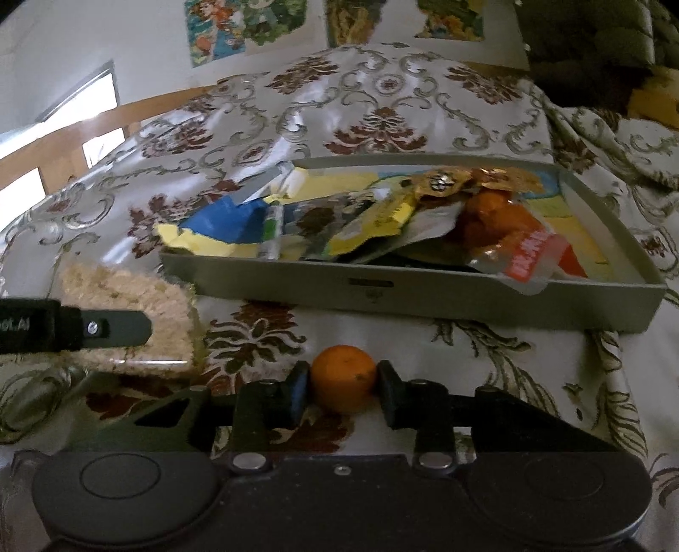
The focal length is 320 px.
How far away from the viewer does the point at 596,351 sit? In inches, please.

around 5 in

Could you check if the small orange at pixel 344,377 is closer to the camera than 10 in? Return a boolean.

true

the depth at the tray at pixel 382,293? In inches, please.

around 7 in

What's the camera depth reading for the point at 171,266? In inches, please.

around 8 in

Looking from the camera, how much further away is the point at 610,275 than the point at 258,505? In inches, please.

around 5 in

